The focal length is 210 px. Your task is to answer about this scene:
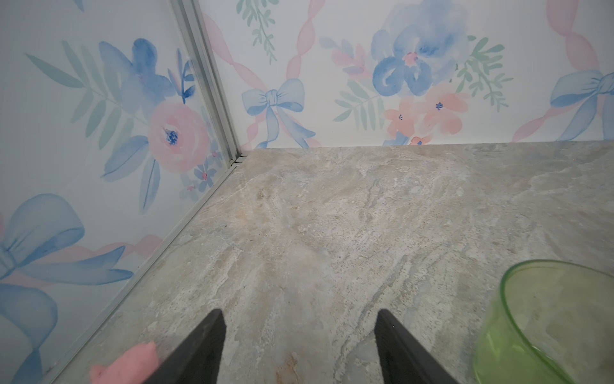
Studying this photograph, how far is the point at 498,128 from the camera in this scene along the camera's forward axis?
40.8cm

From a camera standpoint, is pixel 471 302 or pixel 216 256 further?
pixel 216 256

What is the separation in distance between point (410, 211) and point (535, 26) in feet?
1.112

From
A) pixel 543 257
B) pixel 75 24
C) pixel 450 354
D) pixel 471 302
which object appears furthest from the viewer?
pixel 75 24

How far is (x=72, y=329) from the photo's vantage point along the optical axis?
0.827ft

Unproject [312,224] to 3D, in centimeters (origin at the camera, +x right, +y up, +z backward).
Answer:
(1.3, -3.5, -29.0)

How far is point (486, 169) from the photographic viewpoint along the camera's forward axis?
335 millimetres

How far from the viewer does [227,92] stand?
1.584ft

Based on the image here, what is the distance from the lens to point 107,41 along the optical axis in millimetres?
286

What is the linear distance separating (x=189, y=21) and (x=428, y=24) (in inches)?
16.35

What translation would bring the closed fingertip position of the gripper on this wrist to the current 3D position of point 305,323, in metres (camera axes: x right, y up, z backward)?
(0.004, -0.055, -0.098)

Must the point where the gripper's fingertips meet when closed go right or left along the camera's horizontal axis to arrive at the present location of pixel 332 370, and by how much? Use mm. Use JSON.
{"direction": "right", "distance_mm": 23}

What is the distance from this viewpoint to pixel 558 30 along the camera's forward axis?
1.070ft

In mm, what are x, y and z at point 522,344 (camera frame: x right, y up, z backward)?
(103, -65, -101)

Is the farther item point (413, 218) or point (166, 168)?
point (166, 168)

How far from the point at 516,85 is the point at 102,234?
0.676 metres

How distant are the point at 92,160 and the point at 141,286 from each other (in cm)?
16.2

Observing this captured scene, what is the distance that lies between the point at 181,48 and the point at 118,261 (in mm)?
358

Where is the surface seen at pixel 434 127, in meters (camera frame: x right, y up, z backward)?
(0.265, 0.129, -0.431)

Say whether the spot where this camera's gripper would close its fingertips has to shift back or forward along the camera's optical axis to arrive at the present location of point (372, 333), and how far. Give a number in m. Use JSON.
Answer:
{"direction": "forward", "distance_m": 0.086}

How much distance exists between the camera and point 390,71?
0.398 meters

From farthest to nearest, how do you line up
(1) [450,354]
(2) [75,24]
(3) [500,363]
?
(2) [75,24]
(1) [450,354]
(3) [500,363]

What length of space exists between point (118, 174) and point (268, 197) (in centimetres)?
21.0

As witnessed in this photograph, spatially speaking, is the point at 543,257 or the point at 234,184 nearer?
the point at 543,257

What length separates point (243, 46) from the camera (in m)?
0.427

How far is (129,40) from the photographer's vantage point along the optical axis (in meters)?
0.314

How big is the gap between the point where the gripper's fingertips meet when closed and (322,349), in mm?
106
